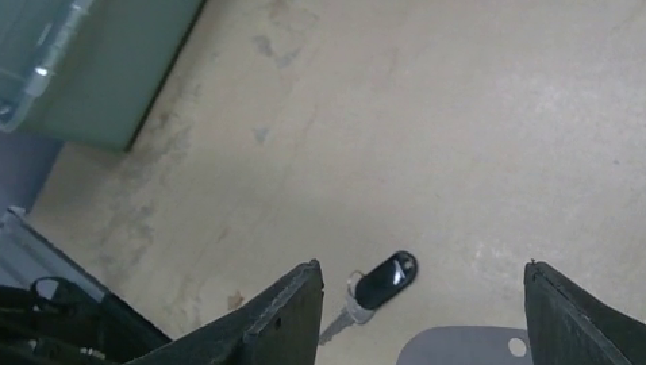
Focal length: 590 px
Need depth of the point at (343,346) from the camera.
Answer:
I'd estimate 0.386 m.
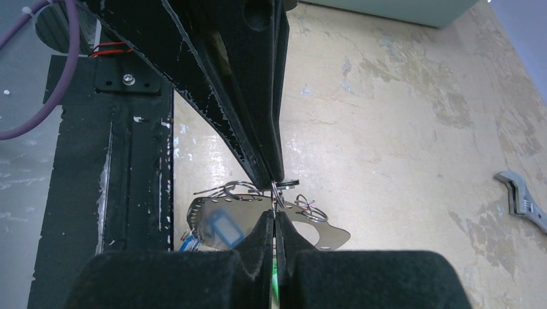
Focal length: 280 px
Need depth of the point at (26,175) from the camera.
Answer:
I'd estimate 0.266 m.
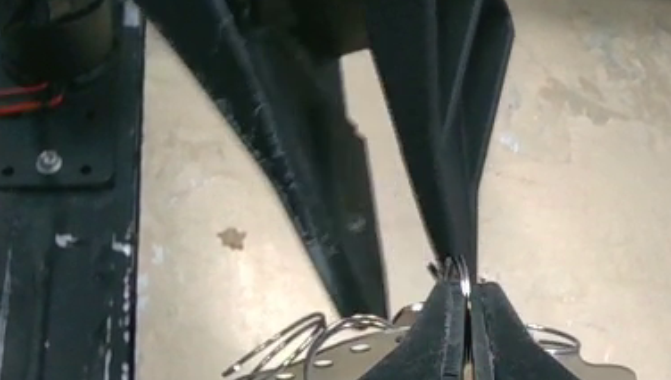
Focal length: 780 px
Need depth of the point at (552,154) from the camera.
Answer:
I'd estimate 0.553 m.
